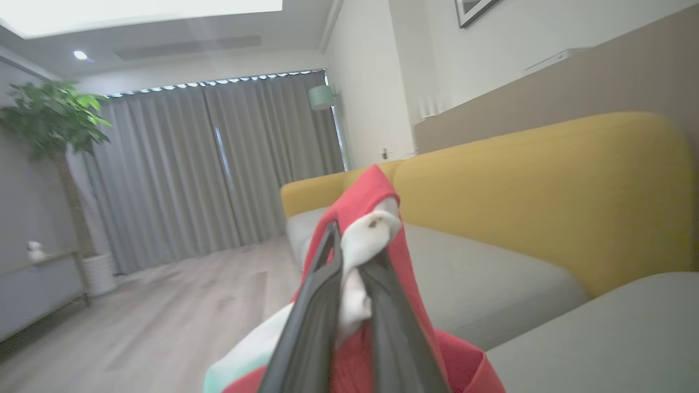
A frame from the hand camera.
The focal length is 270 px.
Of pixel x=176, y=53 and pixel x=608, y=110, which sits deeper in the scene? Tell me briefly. It would be pixel x=176, y=53.
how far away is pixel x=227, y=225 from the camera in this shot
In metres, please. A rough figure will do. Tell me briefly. About 3.4 meters.
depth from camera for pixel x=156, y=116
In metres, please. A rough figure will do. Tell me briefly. 3.1 meters from the camera.
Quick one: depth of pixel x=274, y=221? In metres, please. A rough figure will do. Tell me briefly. I'd say 3.5 meters.
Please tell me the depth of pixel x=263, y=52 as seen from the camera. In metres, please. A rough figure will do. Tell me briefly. It's roughly 3.4 meters from the lens.
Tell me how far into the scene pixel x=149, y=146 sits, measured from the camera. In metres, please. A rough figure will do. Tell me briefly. 3.1 meters.
